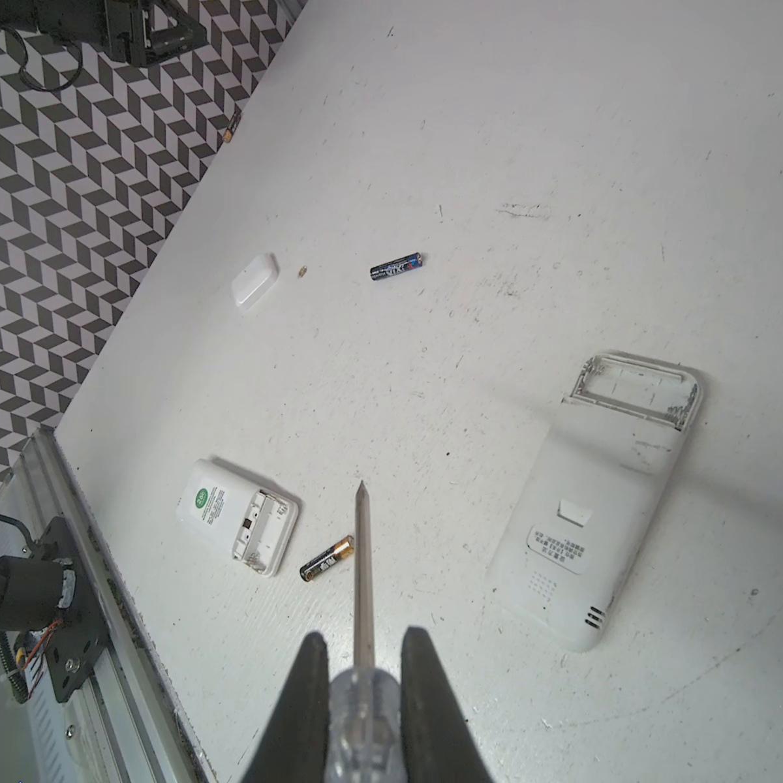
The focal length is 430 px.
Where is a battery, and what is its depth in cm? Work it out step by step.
Location: (409, 262)
Opposite edges: (370, 275), (422, 258)
Size in the image = sqrt((422 - 370)**2 + (275 - 258)**2) = 55 px
Real size ~ 4.2 cm
Depth = focal length * real size / size in the image = 430 * 4.2 / 55 = 32.8 cm
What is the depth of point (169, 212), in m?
0.68
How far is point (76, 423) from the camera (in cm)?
58.6
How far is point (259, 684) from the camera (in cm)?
28.5
